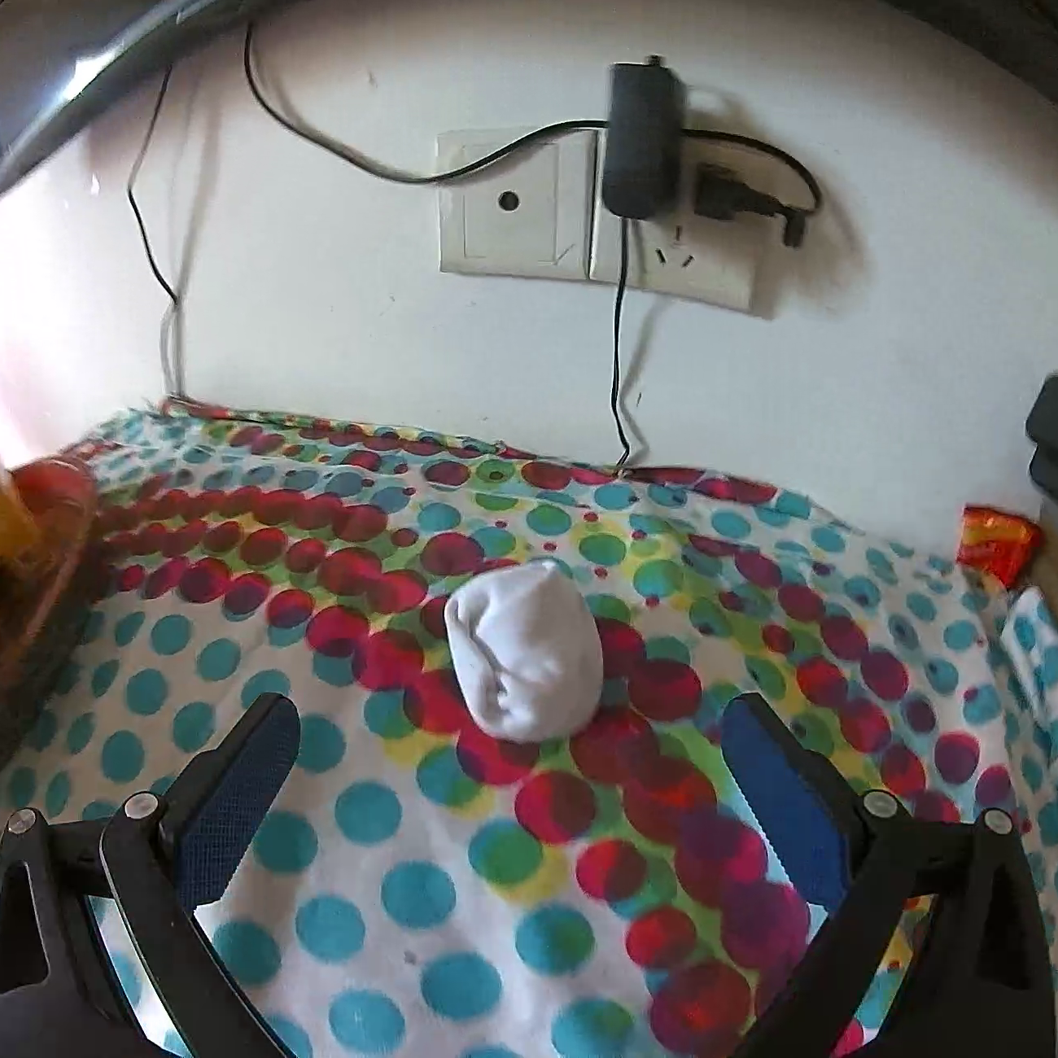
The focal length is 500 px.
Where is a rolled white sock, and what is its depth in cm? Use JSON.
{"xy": [525, 660], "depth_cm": 15.9}
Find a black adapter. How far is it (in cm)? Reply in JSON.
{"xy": [643, 139], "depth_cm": 14.1}
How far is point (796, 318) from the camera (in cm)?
21.1
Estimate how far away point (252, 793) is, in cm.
8.2
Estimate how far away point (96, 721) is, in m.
0.165
